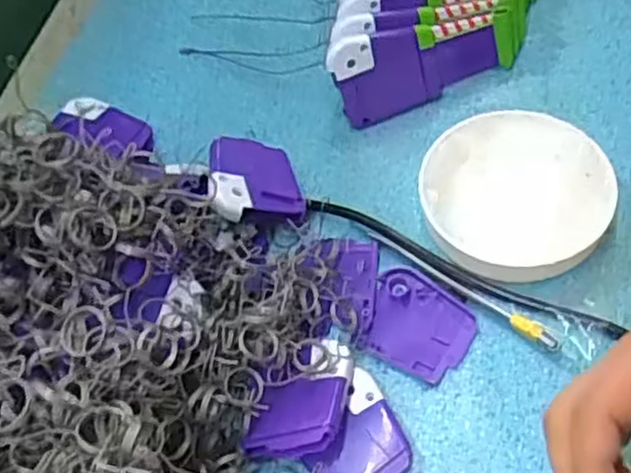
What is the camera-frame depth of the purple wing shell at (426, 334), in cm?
37.5
